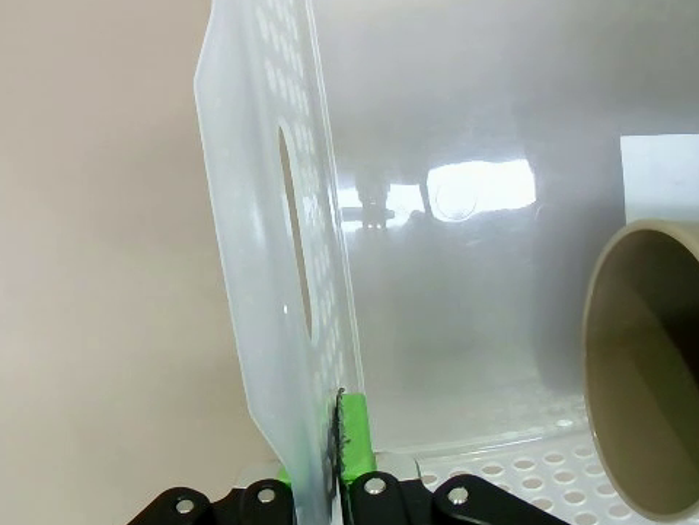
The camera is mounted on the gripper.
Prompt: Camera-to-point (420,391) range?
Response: 20.4 cm

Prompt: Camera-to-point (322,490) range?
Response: 10.8 cm

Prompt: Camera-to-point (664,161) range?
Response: 17.8 cm

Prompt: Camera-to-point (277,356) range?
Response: 10.1 cm

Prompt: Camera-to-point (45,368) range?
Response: 22.2 cm

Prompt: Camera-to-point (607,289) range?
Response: 17.0 cm

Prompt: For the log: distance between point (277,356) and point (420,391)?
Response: 11.5 cm

